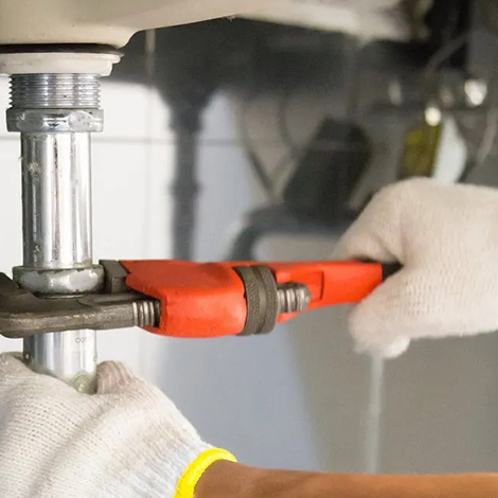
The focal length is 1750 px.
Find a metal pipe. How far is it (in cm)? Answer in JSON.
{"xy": [58, 200], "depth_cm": 83.6}
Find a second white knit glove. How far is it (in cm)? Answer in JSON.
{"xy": [79, 478], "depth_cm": 79.4}
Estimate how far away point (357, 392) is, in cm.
154.0
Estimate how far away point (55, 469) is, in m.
0.797
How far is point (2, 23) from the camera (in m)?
0.818
